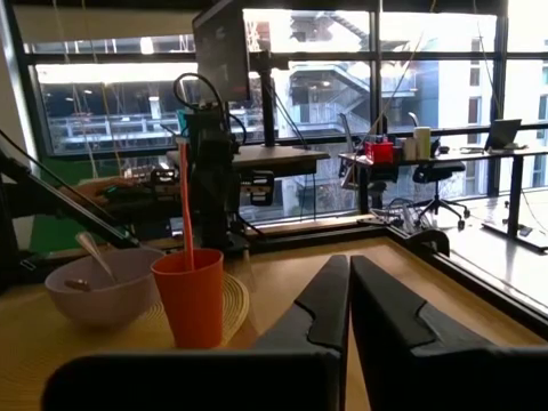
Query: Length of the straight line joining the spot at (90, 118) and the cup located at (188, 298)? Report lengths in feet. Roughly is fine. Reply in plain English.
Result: The distance of the spot at (90, 118) from the cup located at (188, 298) is about 11 feet.
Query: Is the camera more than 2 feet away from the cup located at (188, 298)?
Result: No
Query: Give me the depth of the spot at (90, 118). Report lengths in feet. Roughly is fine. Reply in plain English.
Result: In this image, the depth of the spot at (90, 118) is roughly 11 feet.
